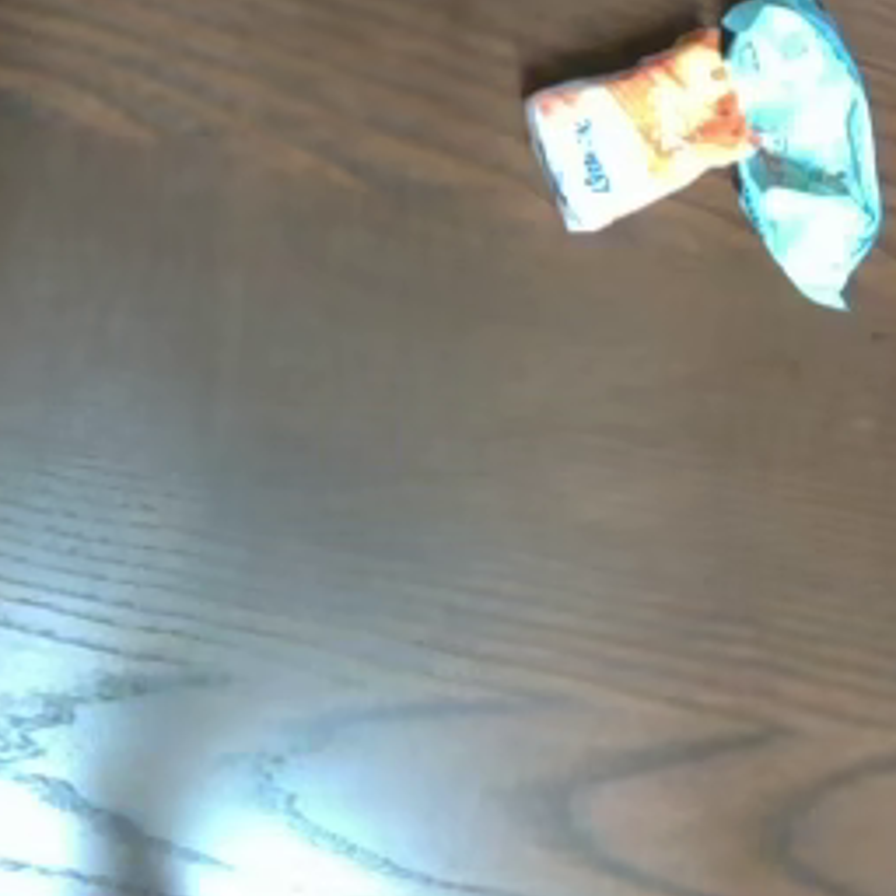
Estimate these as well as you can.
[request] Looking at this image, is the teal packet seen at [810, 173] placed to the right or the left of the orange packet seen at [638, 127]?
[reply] right
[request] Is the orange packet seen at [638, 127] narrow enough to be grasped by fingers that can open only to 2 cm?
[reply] no
